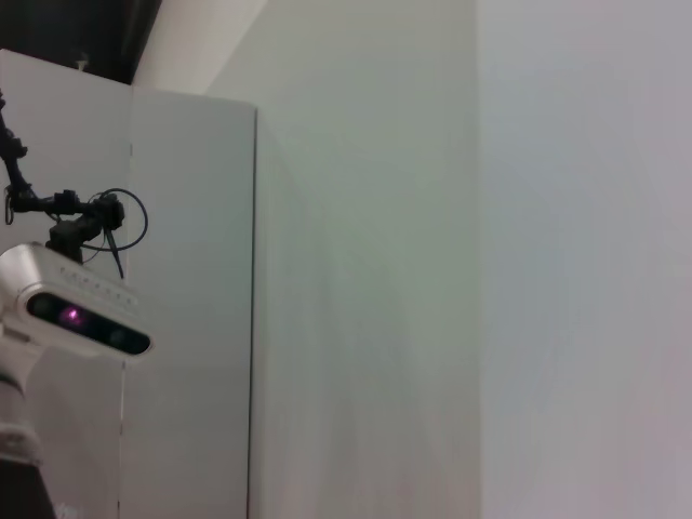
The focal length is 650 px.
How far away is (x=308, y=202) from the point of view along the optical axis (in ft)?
4.913

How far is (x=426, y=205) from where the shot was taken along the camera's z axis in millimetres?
1109

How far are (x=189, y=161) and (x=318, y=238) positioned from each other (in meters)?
0.484

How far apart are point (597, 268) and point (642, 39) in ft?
0.680

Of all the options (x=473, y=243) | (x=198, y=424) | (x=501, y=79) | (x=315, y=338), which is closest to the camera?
(x=501, y=79)

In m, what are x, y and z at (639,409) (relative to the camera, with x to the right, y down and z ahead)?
(0.246, 0.127, 0.568)

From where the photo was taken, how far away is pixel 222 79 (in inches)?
81.76

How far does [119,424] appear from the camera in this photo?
5.205 feet

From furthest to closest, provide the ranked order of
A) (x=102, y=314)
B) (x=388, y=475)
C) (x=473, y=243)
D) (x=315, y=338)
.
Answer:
(x=315, y=338), (x=388, y=475), (x=473, y=243), (x=102, y=314)

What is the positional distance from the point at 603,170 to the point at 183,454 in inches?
53.07

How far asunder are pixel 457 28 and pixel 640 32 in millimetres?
500

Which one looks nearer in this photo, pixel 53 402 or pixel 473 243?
pixel 473 243

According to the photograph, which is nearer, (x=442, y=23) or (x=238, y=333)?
(x=442, y=23)

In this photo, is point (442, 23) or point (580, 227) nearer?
point (580, 227)

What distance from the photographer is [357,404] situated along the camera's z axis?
127.6cm

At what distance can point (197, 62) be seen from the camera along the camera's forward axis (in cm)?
233.9

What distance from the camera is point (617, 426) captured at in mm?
587

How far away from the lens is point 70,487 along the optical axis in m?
1.542

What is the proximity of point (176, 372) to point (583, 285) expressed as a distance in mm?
1244

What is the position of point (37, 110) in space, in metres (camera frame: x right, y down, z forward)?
(-0.740, -0.353, 1.548)

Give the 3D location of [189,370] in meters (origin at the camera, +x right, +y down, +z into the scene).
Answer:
(-0.414, 0.277, 1.663)

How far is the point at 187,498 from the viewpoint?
1645mm

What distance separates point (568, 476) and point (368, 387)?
635 mm
